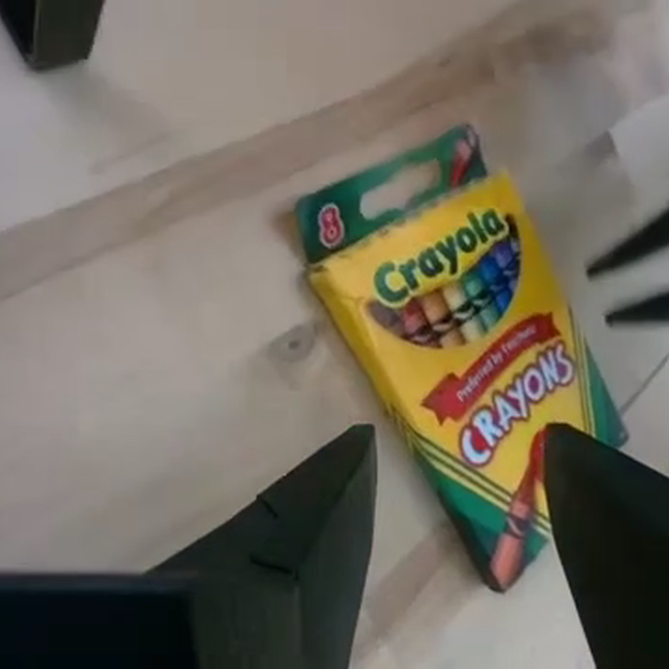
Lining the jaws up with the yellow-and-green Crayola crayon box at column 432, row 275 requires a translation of 0 cm left and 2 cm up.
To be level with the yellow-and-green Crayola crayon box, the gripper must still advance 6 cm.
